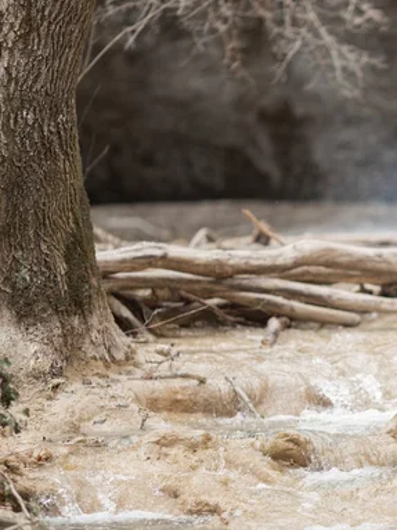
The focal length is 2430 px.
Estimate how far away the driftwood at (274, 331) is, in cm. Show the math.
Opposite edges: (284, 316), (261, 345)
Physical size ≈ 26.3 cm
Size in the image = √((284 − 261)² + (345 − 316)²) = 37 px
Distance from the camera = focal length × physical size / size in the image = 2430 × 26.3 / 37 = 1727.3 cm
